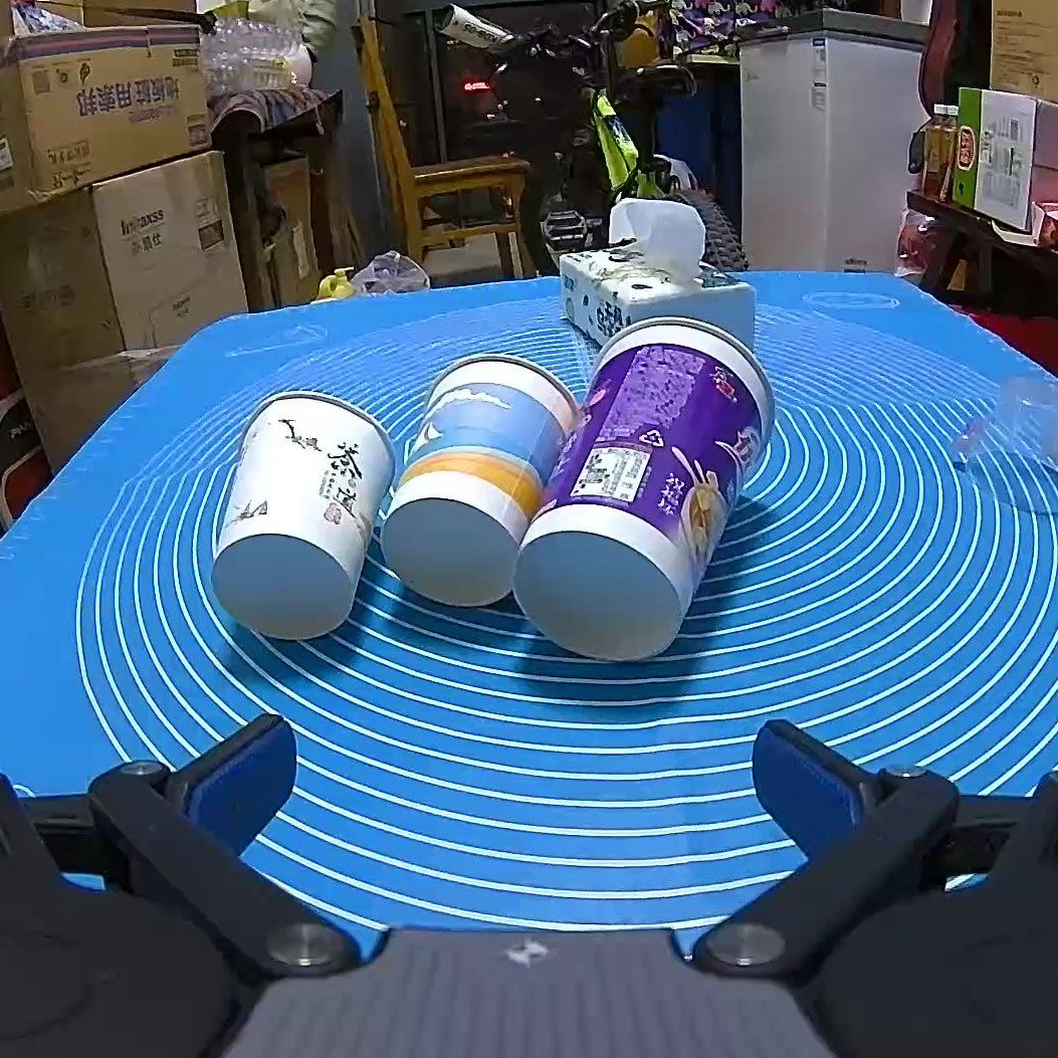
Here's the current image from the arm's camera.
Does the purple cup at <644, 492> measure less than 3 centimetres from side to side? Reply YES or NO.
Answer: NO.
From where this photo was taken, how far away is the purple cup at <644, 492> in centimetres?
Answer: 21.7 centimetres.
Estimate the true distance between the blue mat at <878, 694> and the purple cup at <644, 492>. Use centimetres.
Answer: 9.7 centimetres.
